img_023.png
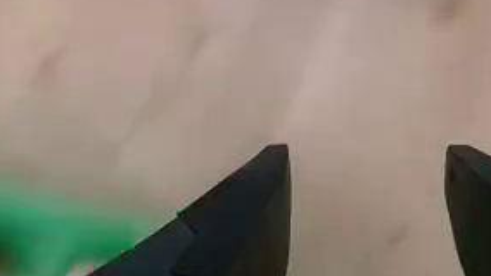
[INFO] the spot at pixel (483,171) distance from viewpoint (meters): 0.088
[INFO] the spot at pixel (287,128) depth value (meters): 0.206
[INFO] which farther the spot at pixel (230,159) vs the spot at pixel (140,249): spot at pixel (230,159)
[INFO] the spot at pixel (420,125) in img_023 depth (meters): 0.206
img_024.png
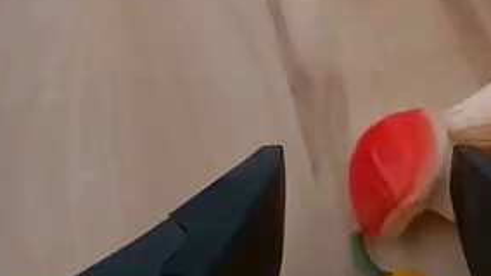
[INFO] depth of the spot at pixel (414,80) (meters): 0.141
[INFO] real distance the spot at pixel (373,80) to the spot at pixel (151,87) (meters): 0.061
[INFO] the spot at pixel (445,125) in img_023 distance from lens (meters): 0.206
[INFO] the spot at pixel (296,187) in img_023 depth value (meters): 0.204
